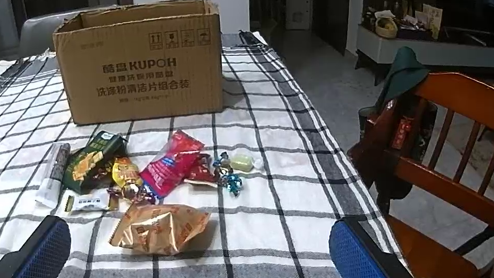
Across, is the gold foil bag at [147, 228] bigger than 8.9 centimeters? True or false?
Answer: False
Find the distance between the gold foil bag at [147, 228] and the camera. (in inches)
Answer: Roughly 10.2 inches.
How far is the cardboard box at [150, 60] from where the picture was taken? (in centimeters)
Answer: The camera is 42.7 centimeters from the cardboard box at [150, 60].
